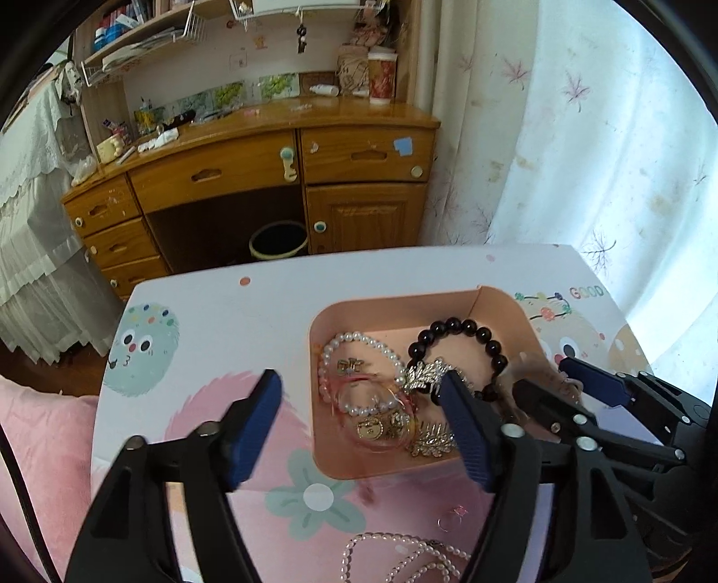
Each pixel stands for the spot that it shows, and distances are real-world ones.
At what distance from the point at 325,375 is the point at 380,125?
0.59 meters

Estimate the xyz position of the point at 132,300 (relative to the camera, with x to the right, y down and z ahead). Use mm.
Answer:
(-283, -4, 263)

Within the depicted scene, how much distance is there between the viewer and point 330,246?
0.82 meters

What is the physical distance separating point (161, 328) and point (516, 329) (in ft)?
1.14

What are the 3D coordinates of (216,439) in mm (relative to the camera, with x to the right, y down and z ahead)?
(-41, 40, 66)

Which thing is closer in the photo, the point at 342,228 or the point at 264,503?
the point at 264,503

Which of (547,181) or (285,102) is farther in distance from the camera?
(285,102)

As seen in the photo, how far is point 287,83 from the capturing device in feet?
2.61

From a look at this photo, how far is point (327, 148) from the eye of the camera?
58.0 cm

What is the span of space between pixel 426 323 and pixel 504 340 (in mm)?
75

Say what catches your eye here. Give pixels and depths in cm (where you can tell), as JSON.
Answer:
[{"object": "small pink ring", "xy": [453, 516]}, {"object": "white pearl bracelet", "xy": [361, 337]}, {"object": "pearl necklace", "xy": [395, 556]}, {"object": "patterned table", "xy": [216, 314], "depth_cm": 25.5}, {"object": "silver leaf brooch", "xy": [426, 375], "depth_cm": 19.6}, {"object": "black bead bracelet", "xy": [468, 330]}]

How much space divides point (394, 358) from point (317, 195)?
579 millimetres

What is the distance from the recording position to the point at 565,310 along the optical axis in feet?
0.87

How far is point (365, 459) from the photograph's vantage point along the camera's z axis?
17.4 cm

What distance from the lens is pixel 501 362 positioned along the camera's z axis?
0.686 feet

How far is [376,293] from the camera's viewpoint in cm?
27.6

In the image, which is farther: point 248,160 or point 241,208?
point 241,208

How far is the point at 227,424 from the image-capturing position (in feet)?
0.24
